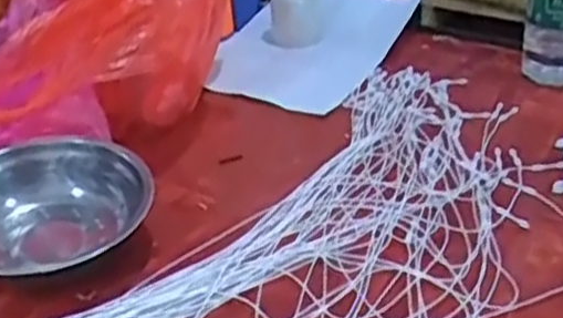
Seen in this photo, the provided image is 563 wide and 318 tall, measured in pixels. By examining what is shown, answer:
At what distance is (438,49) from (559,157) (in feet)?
0.87

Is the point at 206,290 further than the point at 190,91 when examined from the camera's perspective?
No

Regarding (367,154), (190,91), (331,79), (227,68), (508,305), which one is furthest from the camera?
(227,68)

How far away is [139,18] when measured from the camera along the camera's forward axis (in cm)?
71.7

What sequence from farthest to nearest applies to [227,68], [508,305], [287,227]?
[227,68], [287,227], [508,305]

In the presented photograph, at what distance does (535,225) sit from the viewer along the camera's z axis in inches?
25.43

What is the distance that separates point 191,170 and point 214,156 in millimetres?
34

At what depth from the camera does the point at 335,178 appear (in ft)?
2.33

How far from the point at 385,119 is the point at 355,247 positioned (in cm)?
22.5

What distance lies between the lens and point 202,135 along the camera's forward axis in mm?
805

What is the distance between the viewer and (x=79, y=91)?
0.72 metres

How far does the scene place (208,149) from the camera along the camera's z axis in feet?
2.58

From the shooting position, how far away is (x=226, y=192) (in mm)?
712

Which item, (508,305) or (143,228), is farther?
(143,228)

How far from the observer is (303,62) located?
39.01 inches

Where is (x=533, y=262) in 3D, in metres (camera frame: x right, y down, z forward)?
(0.190, 0.077, 0.615)

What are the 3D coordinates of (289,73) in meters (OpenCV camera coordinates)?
(0.010, -0.106, 1.007)

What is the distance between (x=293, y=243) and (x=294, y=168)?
0.399 ft

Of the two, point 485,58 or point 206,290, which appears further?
point 485,58

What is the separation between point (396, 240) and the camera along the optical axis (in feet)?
2.10

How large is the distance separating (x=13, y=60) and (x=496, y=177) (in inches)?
17.31

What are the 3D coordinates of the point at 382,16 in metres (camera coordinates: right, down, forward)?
(0.123, -0.174, 0.988)

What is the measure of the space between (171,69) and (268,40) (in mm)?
286
